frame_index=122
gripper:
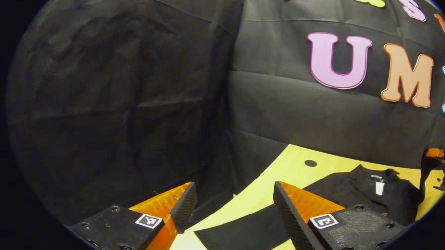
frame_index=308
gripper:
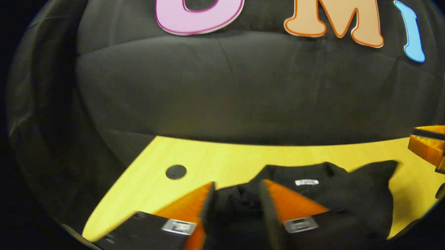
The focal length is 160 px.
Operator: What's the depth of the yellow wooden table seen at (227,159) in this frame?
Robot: Depth: 15.1 in.
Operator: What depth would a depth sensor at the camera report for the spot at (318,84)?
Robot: Depth: 13.5 in.
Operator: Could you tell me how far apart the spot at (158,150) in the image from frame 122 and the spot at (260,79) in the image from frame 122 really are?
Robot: They're about 22.7 in apart.
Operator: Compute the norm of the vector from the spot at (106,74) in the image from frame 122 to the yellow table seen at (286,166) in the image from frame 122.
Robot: About 24.5 in apart.
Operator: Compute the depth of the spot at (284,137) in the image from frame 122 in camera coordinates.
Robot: Approximately 28.5 in.
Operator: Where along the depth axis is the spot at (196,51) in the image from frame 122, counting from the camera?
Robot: The spot at (196,51) in the image from frame 122 sits about 20.8 in away.
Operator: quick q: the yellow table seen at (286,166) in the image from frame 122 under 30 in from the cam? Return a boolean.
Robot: True
